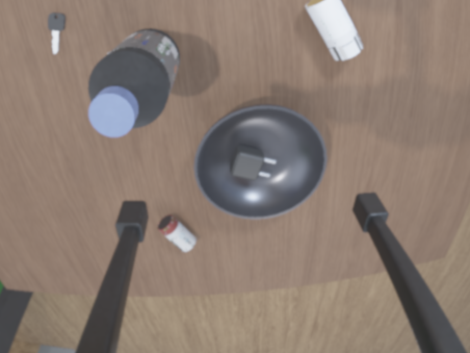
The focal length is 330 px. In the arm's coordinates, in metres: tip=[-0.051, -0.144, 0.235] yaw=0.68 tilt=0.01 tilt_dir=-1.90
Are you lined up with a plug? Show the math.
Plug: pixel (249, 162)
Spot straight below the gripper: (229, 62)
Error right in the picture ~ 0.019 m
Error up in the picture ~ -0.103 m
Picture right, in the arm's axes = (cos(yaw), sin(yaw)) = (cos(0.68), sin(0.68)) = (0.778, 0.629)
Picture up, in the arm's axes = (-sin(yaw), cos(yaw)) = (-0.629, 0.778)
Move = error right * picture right + error up * picture up = 0.019 * (0.778, 0.629) + (-0.103) * (-0.629, 0.778) = (0.080, -0.068) m
Target = tip + move = (-0.051, -0.144) + (0.080, -0.068) = (0.029, -0.212) m
Distance to move = sqrt(0.080**2 + (-0.068)**2) = 0.105 m
Lined up (within 0.02 m)? 0.105 >= 0.02, so no
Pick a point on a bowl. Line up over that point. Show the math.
Bowl: pixel (277, 144)
Spot straight below the gripper: (229, 62)
Error right in the picture ~ 0.053 m
Error up in the picture ~ -0.093 m
Picture right, in the arm's axes = (cos(yaw), sin(yaw)) = (cos(0.68), sin(0.68)) = (0.778, 0.629)
Picture up, in the arm's axes = (-sin(yaw), cos(yaw)) = (-0.629, 0.778)
Move = error right * picture right + error up * picture up = 0.053 * (0.778, 0.629) + (-0.093) * (-0.629, 0.778) = (0.100, -0.039) m
Target = tip + move = (-0.051, -0.144) + (0.100, -0.039) = (0.049, -0.183) m
Distance to move = sqrt(0.100**2 + (-0.039)**2) = 0.107 m
Lined up already (within 0.02 m)? 0.107 >= 0.02, so no
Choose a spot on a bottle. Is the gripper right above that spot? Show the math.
Bottle: pixel (133, 82)
Spot straight below the gripper: (229, 62)
Error right in the picture ~ -0.069 m
Error up in the picture ~ 0.021 m, ignoring height (the point only appears below the landing spot because of the viewpoint)
Picture right, in the arm's axes = (cos(yaw), sin(yaw)) = (cos(0.68), sin(0.68)) = (0.778, 0.629)
Picture up, in the arm's axes = (-sin(yaw), cos(yaw)) = (-0.629, 0.778)
Move = error right * picture right + error up * picture up = -0.069 * (0.778, 0.629) + 0.021 * (-0.629, 0.778) = (-0.067, -0.027) m
Target = tip + move = (-0.051, -0.144) + (-0.067, -0.027) = (-0.118, -0.171) m
Distance to move = sqrt((-0.067)**2 + (-0.027)**2) = 0.072 m
Lined up (within 0.02 m)? 0.072 >= 0.02, so no
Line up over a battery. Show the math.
Battery: pixel (335, 25)
Spot straight below the gripper: (229, 62)
Error right in the picture ~ 0.096 m
Error up in the picture ~ 0.046 m
Picture right, in the arm's axes = (cos(yaw), sin(yaw)) = (cos(0.68), sin(0.68)) = (0.778, 0.629)
Picture up, in the arm's axes = (-sin(yaw), cos(yaw)) = (-0.629, 0.778)
Move = error right * picture right + error up * picture up = 0.096 * (0.778, 0.629) + 0.046 * (-0.629, 0.778) = (0.046, 0.096) m
Target = tip + move = (-0.051, -0.144) + (0.046, 0.096) = (-0.005, -0.048) m
Distance to move = sqrt(0.046**2 + 0.096**2) = 0.106 m
Lined up already (within 0.02 m)? 0.106 >= 0.02, so no
